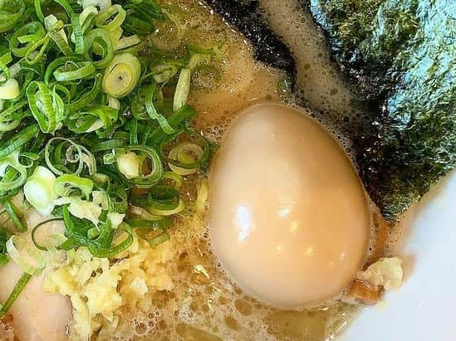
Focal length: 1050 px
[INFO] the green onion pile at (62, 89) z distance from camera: 26.2 cm.
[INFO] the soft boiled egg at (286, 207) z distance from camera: 26.6 cm.
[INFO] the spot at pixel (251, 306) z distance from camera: 28.5 cm.
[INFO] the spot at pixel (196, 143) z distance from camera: 28.5 cm.
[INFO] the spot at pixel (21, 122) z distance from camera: 26.8 cm.
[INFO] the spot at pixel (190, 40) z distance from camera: 28.9 cm.
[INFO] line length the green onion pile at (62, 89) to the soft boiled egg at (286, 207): 6.4 cm.
